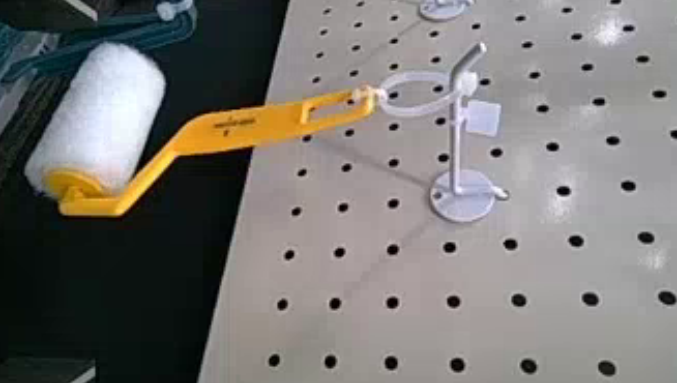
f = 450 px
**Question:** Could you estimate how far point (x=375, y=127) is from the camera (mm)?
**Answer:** ~290 millimeters.

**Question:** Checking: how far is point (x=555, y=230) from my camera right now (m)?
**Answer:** ~0.221 meters.

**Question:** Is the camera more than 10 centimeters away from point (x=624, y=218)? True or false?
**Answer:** True.

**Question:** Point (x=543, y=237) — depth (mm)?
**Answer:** ~220 millimeters.

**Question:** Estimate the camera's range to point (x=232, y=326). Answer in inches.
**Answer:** ~9.2 inches.

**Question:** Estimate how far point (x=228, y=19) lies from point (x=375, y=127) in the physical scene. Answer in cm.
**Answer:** ~24.9 centimeters.

